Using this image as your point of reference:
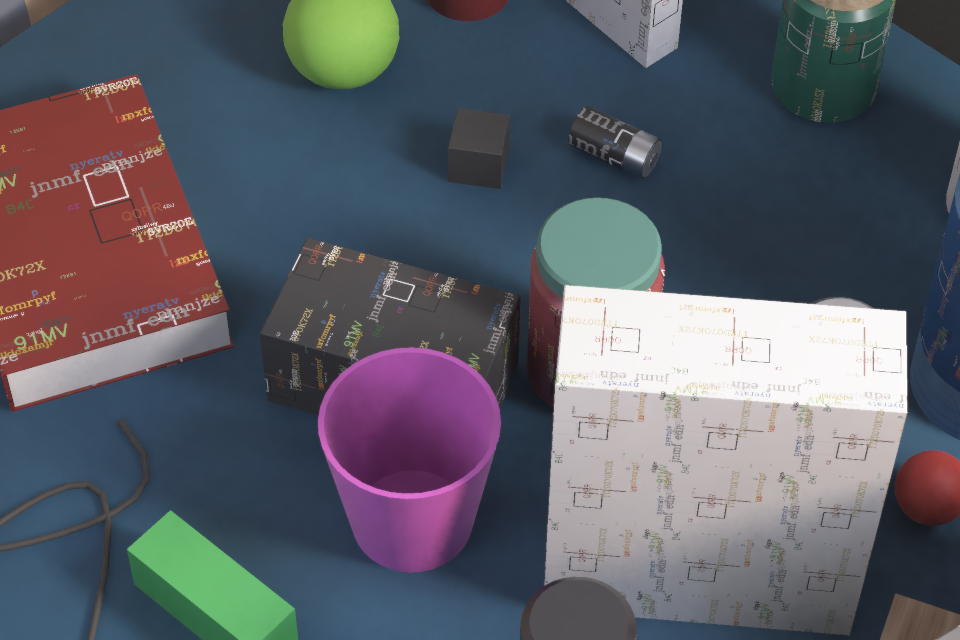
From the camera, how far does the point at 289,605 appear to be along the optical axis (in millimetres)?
1229

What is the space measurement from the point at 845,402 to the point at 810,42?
373 millimetres

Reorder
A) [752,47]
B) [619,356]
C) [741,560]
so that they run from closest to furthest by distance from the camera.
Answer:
[619,356] → [741,560] → [752,47]

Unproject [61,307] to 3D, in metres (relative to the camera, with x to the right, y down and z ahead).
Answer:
(-0.230, -0.007, 1.341)

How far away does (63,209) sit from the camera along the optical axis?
138.2 cm

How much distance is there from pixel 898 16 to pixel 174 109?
0.608 meters

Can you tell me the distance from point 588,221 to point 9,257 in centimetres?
33.1

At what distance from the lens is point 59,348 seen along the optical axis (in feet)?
4.344

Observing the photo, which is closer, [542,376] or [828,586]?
[828,586]

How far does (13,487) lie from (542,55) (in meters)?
0.429

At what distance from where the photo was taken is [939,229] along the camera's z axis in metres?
1.423

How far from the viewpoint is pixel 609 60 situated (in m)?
1.501

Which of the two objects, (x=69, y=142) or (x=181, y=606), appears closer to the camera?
(x=181, y=606)

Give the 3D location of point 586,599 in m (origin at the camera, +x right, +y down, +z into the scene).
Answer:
(0.049, 0.128, 1.119)

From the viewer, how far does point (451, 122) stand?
1470 millimetres

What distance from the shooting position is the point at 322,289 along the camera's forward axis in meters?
1.313

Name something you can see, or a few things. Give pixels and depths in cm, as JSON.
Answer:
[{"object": "cup", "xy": [408, 449], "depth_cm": 130.4}, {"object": "ball", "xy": [929, 487], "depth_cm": 127.3}]

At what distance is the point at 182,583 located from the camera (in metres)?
1.237
